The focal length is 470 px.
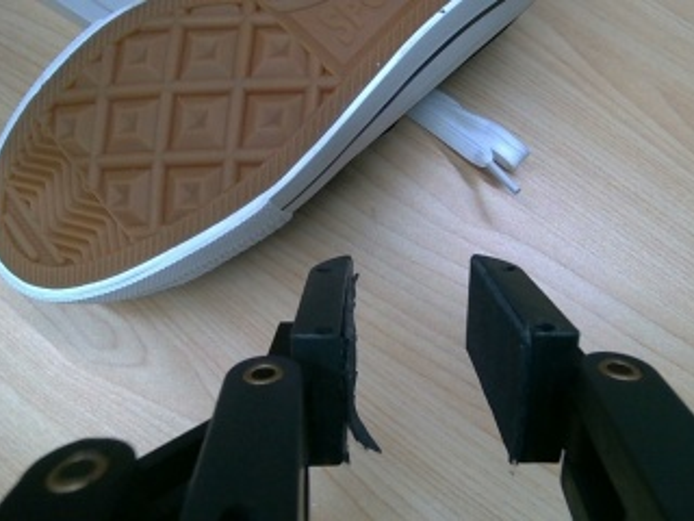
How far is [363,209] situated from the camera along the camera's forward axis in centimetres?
20.0

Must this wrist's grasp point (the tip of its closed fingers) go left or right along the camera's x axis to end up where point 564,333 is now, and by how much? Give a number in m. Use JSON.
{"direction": "right", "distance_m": 0.020}

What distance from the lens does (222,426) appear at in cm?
6.2

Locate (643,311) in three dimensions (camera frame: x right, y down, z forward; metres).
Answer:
(0.122, 0.021, 0.187)

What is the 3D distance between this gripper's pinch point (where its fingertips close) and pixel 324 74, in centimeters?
7.7

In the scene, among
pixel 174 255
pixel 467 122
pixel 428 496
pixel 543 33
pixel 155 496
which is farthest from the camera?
pixel 543 33

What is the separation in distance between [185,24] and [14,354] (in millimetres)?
138

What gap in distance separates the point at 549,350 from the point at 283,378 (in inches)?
1.65

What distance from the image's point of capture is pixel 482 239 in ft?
0.64

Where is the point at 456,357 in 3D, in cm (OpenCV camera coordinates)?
(4.3, 3.8, 18.3)

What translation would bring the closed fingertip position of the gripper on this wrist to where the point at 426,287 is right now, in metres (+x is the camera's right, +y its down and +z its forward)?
(0.017, 0.005, 0.079)

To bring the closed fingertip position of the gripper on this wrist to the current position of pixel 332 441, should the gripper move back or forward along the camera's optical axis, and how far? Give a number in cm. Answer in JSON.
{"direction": "back", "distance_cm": 3.2}

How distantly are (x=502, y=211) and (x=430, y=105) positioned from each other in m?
0.06

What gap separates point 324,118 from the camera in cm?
14.4

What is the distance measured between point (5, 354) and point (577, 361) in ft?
0.66

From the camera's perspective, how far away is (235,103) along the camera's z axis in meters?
0.15

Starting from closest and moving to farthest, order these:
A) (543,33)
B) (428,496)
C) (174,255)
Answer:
(174,255) → (428,496) → (543,33)

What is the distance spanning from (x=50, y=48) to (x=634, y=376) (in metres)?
0.26

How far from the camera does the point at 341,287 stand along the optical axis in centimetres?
9.5

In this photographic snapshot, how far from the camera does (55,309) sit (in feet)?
0.62

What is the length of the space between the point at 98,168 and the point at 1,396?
0.317 ft

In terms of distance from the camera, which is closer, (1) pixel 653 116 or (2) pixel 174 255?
(2) pixel 174 255

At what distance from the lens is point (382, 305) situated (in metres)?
0.19

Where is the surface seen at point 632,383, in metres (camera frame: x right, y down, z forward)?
(0.042, 0.018, 0.066)

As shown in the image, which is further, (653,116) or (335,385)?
(653,116)

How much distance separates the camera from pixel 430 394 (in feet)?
0.59

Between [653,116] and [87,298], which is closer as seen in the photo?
[87,298]
